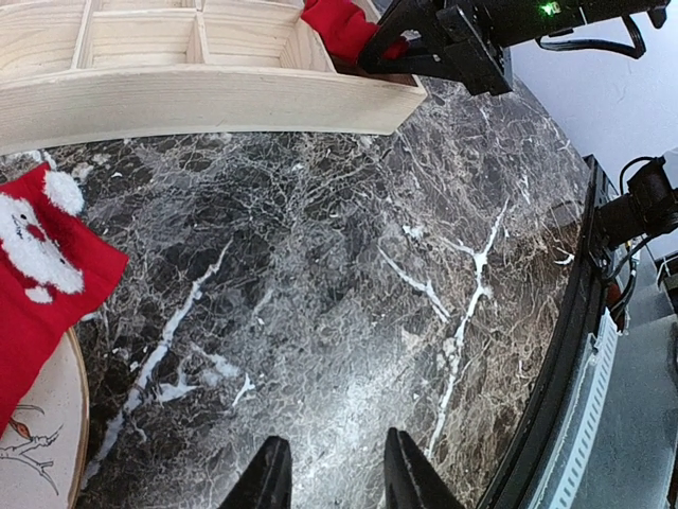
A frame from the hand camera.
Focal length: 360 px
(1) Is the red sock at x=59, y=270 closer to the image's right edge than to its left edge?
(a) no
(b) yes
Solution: (a)
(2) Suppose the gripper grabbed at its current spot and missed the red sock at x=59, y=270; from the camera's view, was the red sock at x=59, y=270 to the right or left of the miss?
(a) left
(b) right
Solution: (a)
